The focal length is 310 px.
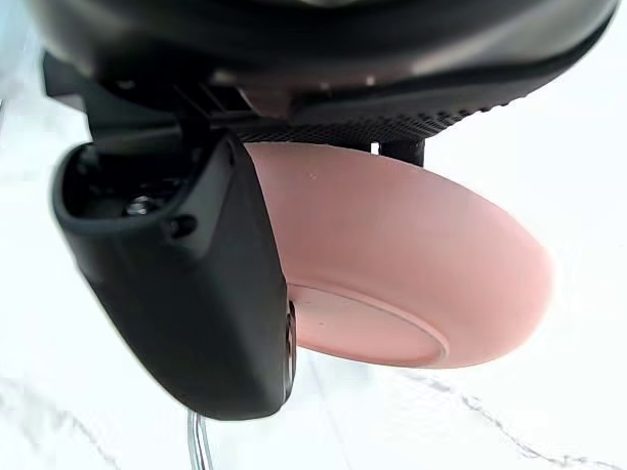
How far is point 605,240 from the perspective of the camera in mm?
364

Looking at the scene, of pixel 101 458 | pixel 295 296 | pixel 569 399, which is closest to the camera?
pixel 295 296

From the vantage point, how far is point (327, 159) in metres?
0.090

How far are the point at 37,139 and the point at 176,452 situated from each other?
690mm

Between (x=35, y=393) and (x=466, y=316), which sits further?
(x=35, y=393)

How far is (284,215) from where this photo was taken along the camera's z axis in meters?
0.090

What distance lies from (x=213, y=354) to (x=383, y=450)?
385 mm

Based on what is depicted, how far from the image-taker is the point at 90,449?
1.574 feet

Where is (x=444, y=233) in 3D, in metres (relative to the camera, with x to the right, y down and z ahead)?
(0.038, 0.000, 0.088)

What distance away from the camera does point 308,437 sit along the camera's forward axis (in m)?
0.387

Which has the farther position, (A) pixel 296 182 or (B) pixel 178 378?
(A) pixel 296 182

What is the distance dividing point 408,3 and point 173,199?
0.043m

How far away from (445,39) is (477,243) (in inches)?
2.57

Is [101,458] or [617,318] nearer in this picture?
[617,318]

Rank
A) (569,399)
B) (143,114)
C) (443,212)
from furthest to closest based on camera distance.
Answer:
(569,399), (443,212), (143,114)

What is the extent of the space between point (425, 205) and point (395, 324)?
5.4 centimetres

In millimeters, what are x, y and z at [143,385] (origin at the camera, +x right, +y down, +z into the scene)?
(-265, 236, 494)

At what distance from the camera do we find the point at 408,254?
0.291 feet

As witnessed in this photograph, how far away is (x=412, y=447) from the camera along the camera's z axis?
13.61 inches

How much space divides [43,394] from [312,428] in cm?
49.6

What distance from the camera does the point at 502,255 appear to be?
9.5 cm

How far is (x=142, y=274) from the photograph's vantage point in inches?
1.96

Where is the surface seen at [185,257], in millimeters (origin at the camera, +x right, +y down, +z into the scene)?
(-20, 4, 49)
